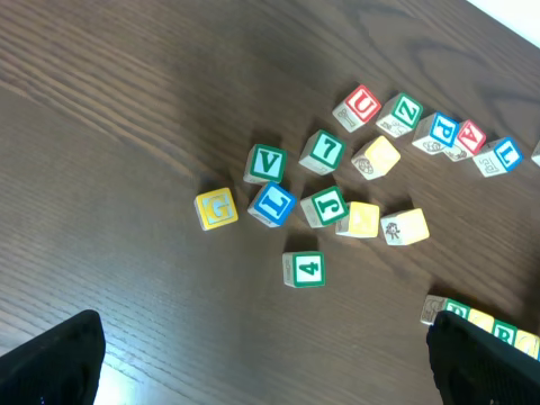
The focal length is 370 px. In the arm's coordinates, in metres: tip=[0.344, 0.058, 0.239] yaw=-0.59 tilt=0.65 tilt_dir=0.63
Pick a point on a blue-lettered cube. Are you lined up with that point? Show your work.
Blue-lettered cube: at (275, 201)
Going straight down, the gripper lands at: (192, 278)
Offset right in the image ≈ 0.068 m
Offset up in the image ≈ 0.069 m
Image right, in the arm's axes = (cos(yaw), sin(yaw)) = (cos(-0.59), sin(-0.59)) = (0.831, -0.556)
Image up, in the arm's axes = (-sin(yaw), cos(yaw)) = (0.556, 0.831)
Move = offset right × image right + offset up × image up = 0.068 × (0.831, -0.556) + 0.069 × (0.556, 0.831) = (0.095, 0.020) m
Target = tip + move = (0.344, 0.058) + (0.095, 0.020) = (0.439, 0.078) m
Length of the move = √(0.095² + 0.020²) = 0.097 m
Lined up (within 0.02 m)? 0.097 ≥ 0.02, so no
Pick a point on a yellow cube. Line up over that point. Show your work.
Yellow cube: at (357, 225)
Going straight down, the gripper lands at: (192, 278)
Offset right in the image ≈ 0.149 m
Offset up in the image ≈ 0.050 m
Image right, in the arm's axes = (cos(yaw), sin(yaw)) = (cos(-0.59), sin(-0.59)) = (0.831, -0.556)
Image up, in the arm's axes = (-sin(yaw), cos(yaw)) = (0.556, 0.831)
Move = offset right × image right + offset up × image up = 0.149 × (0.831, -0.556) + 0.050 × (0.556, 0.831) = (0.152, -0.041) m
Target = tip + move = (0.344, 0.058) + (0.152, -0.041) = (0.496, 0.017) m
Length of the move = √(0.152² + (-0.041)²) = 0.157 m
Lined up to begin with (within 0.02 m)? 0.157 ≥ 0.02, so no
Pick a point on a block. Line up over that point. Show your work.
Block: at (377, 158)
Going straight down, the gripper lands at: (192, 278)
Offset right in the image ≈ 0.172 m
Offset up in the image ≈ 0.117 m
Image right, in the arm's axes = (cos(yaw), sin(yaw)) = (cos(-0.59), sin(-0.59)) = (0.831, -0.556)
Image up, in the arm's axes = (-sin(yaw), cos(yaw)) = (0.556, 0.831)
Move = offset right × image right + offset up × image up = 0.172 × (0.831, -0.556) + 0.117 × (0.556, 0.831) = (0.208, 0.002) m
Target = tip + move = (0.344, 0.058) + (0.208, 0.002) = (0.552, 0.060) m
Length of the move = √(0.208² + 0.002²) = 0.208 m
Lined up to begin with (within 0.02 m)? 0.208 ≥ 0.02, so no
